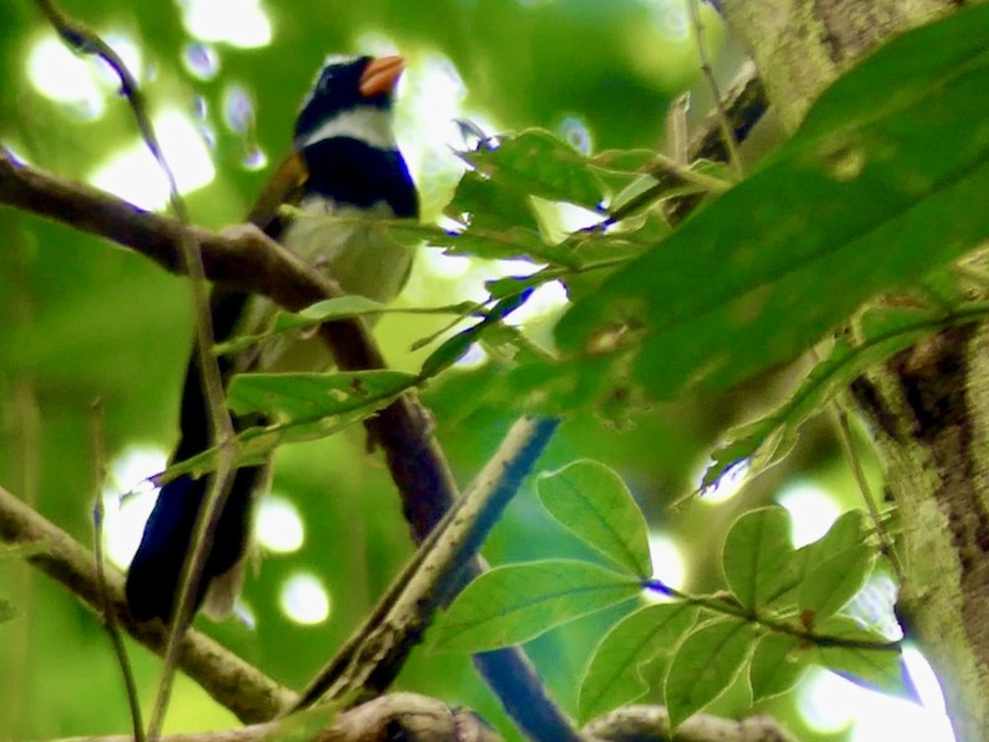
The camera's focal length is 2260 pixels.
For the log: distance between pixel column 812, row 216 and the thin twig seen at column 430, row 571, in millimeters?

277 mm.

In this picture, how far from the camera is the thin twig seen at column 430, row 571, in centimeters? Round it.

65 cm.

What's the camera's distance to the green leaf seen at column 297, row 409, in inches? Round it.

20 in.

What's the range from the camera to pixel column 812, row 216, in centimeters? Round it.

39 cm.

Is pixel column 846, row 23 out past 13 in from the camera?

Yes.

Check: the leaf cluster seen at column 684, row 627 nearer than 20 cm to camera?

No.

